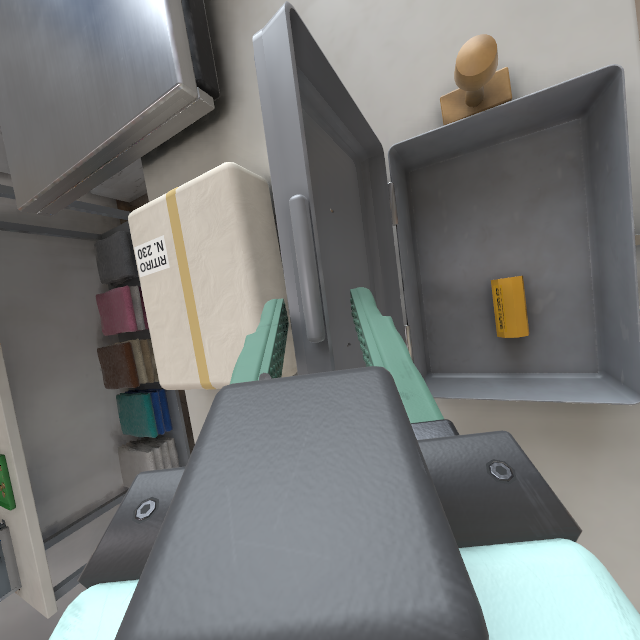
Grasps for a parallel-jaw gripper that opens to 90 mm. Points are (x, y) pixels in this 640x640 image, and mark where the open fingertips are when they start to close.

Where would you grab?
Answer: [[441, 89], [511, 67]]

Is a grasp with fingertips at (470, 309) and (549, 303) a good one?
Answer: Yes

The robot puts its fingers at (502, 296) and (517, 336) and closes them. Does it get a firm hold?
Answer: No

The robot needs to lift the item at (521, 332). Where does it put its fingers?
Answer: [[480, 309], [536, 303]]

